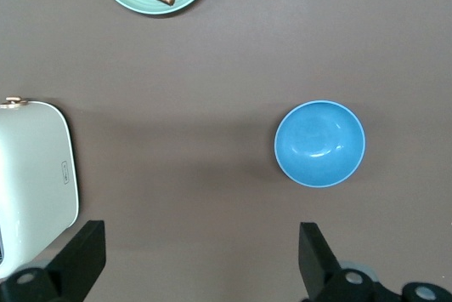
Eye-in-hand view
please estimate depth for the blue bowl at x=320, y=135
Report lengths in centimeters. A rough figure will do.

53 cm

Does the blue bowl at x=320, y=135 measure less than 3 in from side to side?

nope

